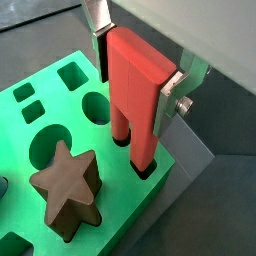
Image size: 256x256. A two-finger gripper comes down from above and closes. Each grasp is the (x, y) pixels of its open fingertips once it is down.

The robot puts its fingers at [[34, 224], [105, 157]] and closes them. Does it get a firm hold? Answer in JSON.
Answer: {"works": true}

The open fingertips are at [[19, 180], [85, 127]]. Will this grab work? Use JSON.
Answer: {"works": false, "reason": "slips"}

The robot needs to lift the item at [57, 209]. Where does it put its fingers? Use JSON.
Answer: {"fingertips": [[39, 226], [107, 163]]}

